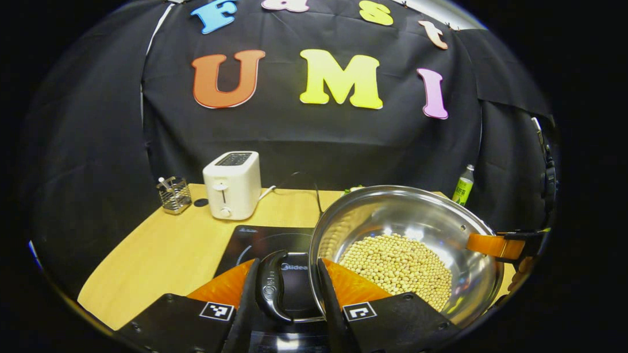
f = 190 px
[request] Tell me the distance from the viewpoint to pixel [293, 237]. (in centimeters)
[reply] 36.0 centimeters
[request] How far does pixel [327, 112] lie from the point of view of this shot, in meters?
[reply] 0.708 meters
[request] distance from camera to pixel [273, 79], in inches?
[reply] 24.8 inches
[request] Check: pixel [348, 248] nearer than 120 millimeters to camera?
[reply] nope
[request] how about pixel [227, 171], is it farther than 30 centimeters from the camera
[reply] yep
